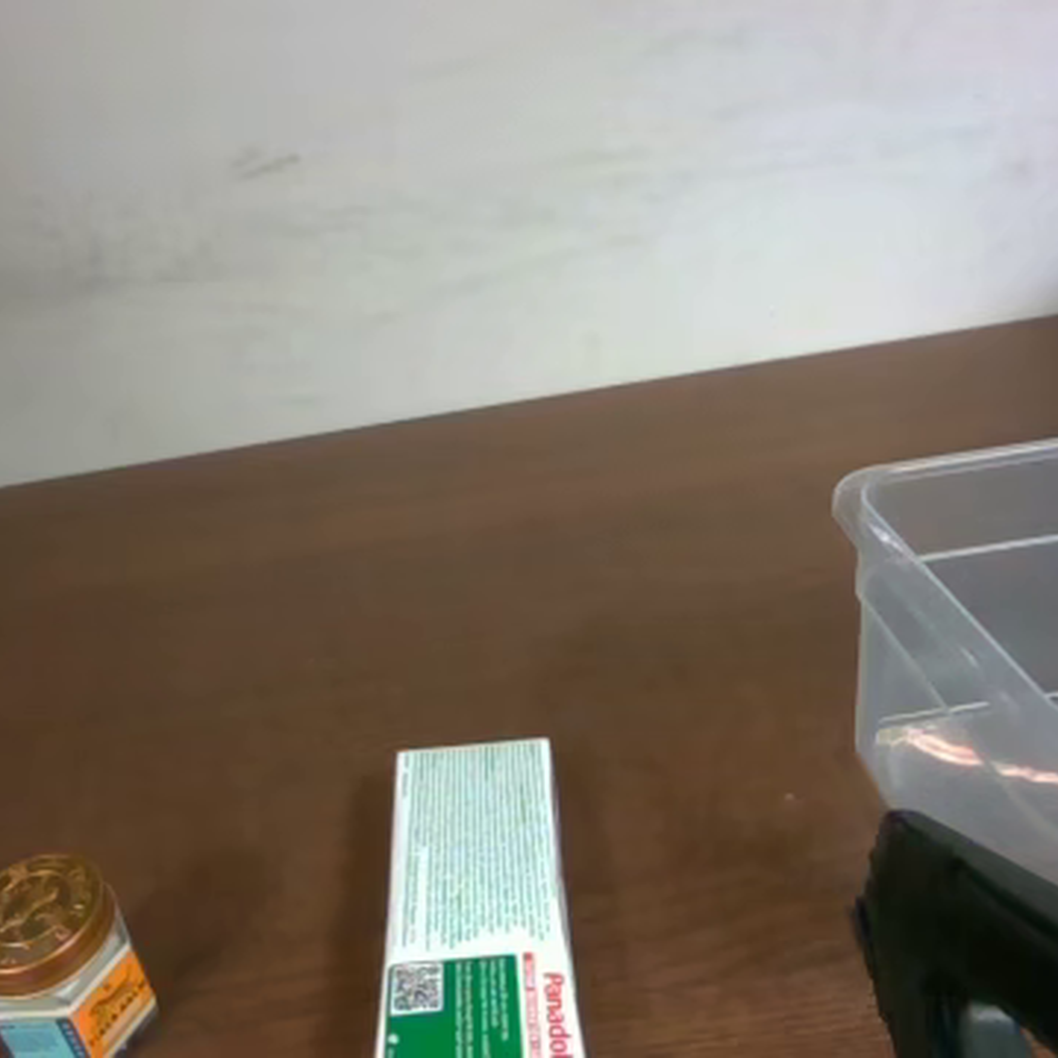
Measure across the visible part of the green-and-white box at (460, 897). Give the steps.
True size ≈ 4.7 cm
Edges: (392, 897), (562, 897)
Size in the image = 562 − 392 = 170 px
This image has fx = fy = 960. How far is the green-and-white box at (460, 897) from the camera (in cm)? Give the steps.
Distance = focal length × true size / size in the image = 960 × 4.7 / 170 = 26.5 cm
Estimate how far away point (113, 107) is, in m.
0.533
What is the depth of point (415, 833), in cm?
28.8
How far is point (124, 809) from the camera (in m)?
0.353
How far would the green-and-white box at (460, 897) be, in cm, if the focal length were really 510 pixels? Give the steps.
Distance = focal length × true size / size in the image = 510 × 4.7 / 170 = 14.1 cm
